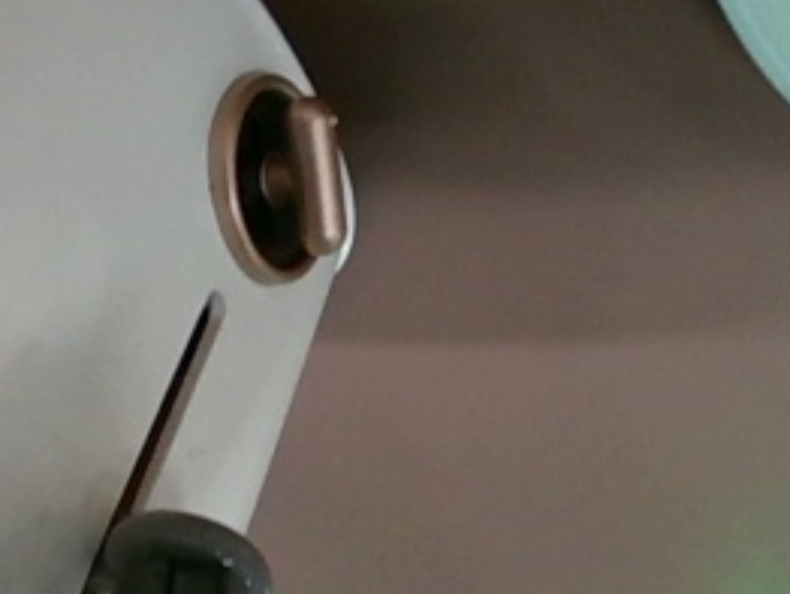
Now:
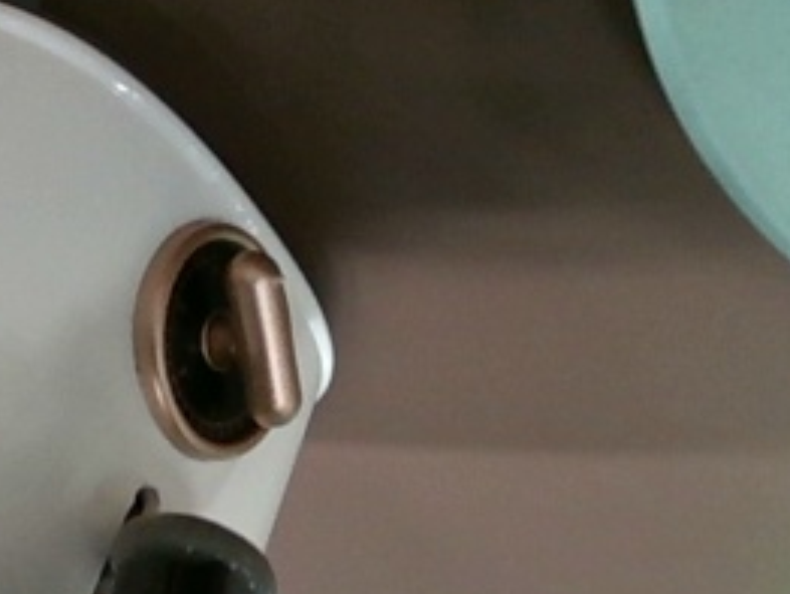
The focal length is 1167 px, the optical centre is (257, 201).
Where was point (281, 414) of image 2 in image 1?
[330, 243]
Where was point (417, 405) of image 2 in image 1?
[415, 298]
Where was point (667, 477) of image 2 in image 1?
[640, 365]
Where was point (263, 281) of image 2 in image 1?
[319, 120]
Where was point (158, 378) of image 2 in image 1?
[229, 196]
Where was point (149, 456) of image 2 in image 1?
[216, 273]
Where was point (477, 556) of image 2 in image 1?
[453, 463]
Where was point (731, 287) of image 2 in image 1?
[714, 161]
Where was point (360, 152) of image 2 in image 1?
[393, 30]
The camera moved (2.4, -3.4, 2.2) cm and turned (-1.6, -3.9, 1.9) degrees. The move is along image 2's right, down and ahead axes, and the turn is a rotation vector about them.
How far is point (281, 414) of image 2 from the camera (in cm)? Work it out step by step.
In image 1: (330, 243)
Lens distortion: small
Corrected for the turn = (330, 243) rotated by (1.6, 3.9, -1.9) degrees = (411, 207)
Shift in y = 207 − 414 = -207 px
Pixels from centre = 207 − 201 = 6 px
Depth = (focal length × move down − pixels from centre × move ahead) / shift = (1167 × (-3.4) − 6 × 2.2) / (-207) = (-3967.8 − 13.2) / (-207) = -3981 / (-207) = 19.2 cm
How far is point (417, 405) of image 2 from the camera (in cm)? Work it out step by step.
In image 1: (415, 298)
Lens distortion: small
Corrected for the turn = (415, 298) rotated by (1.6, 3.9, -1.9) degrees = (499, 260)
Shift in y = 260 − 405 = -145 px
Pixels from centre = 260 − 201 = 59 px
Depth = (focal length × move down − pixels from centre × move ahead) / shift = (1167 × (-3.4) − 59 × 2.2) / (-145) = (-3967.8 − 129.8) / (-145) = -4097.6 / (-145) = 28.3 cm
